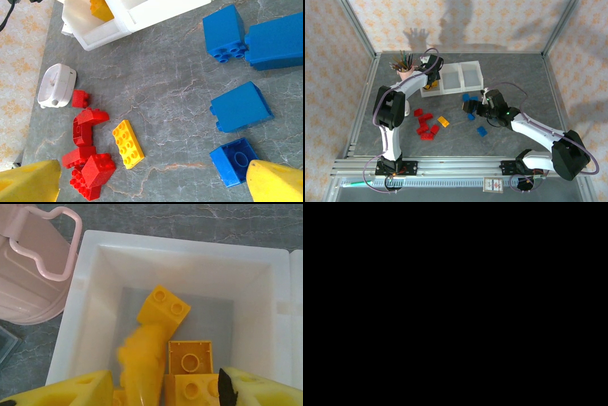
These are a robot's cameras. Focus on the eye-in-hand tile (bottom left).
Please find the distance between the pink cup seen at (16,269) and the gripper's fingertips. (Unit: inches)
around 4.2 inches
